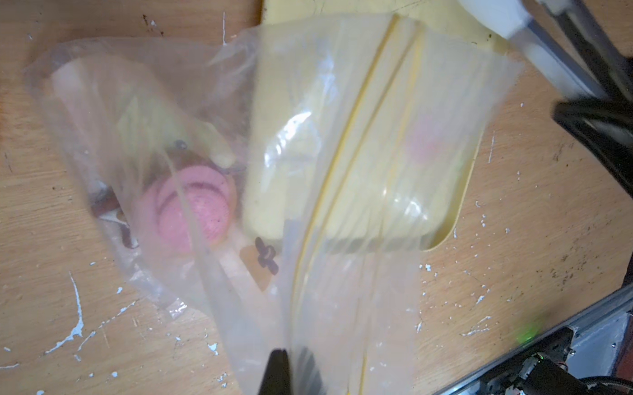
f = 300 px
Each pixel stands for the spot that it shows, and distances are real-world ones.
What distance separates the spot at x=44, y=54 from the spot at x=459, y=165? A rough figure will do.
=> Estimated: 13 in.
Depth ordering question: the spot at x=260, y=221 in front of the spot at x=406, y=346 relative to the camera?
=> Yes.
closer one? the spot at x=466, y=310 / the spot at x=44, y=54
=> The spot at x=44, y=54 is nearer.
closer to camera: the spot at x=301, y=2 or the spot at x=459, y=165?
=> It's the spot at x=301, y=2.
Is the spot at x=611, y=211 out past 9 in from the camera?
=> Yes.
